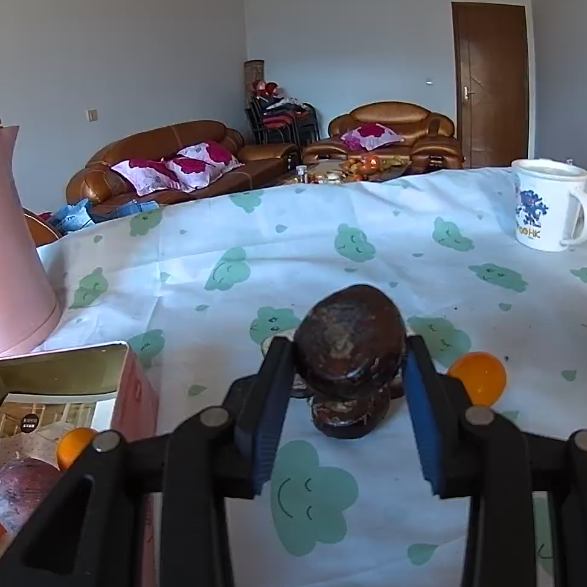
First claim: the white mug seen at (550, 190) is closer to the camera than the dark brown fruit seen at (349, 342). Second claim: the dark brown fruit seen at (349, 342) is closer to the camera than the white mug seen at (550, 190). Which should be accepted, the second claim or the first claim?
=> the second claim
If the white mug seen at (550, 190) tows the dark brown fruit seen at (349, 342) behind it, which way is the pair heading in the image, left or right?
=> right
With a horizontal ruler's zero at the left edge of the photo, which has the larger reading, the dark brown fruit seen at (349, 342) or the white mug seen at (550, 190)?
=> the white mug
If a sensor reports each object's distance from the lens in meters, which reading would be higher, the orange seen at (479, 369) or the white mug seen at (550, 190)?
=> the white mug
